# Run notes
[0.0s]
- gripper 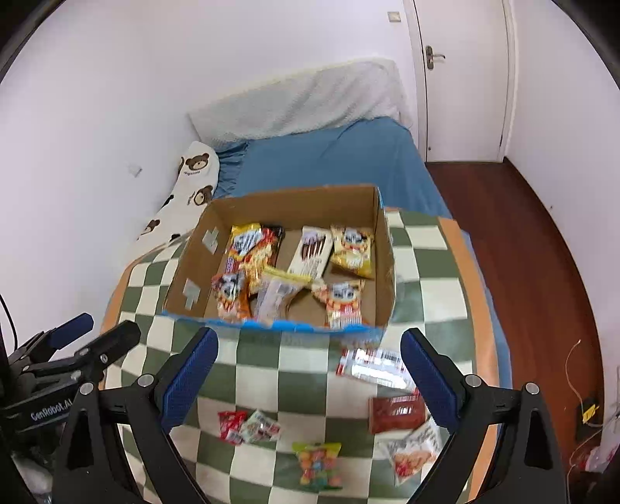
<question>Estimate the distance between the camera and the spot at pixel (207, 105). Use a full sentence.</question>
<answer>The spot at pixel (207, 105) has a depth from the camera of 140.0 centimetres.</answer>
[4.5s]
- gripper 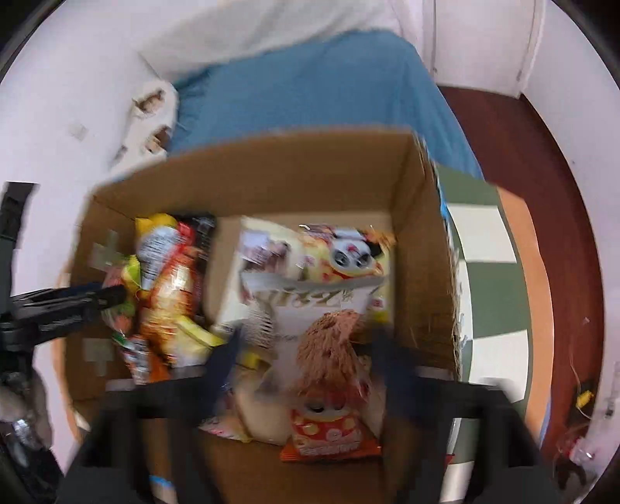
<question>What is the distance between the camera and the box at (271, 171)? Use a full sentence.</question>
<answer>From the viewpoint of this photo, the box at (271, 171) is 17.4 centimetres away.</answer>
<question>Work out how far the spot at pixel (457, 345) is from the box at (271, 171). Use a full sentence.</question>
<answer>The real-world distance between the spot at pixel (457, 345) and the box at (271, 171) is approximately 17.0 centimetres.</answer>
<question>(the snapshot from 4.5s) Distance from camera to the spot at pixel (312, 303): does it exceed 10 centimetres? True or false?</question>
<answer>true</answer>
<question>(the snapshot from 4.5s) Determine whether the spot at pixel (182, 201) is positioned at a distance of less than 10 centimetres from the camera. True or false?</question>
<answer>false</answer>
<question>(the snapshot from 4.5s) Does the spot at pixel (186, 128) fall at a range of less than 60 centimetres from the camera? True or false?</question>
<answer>false</answer>
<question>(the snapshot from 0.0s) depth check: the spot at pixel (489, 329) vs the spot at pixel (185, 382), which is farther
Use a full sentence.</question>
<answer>Between the spot at pixel (489, 329) and the spot at pixel (185, 382), the more distant from the lens is the spot at pixel (489, 329).</answer>
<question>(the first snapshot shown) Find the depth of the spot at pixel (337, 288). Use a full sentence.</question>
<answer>Measured from the camera, the spot at pixel (337, 288) is 38.6 centimetres away.</answer>
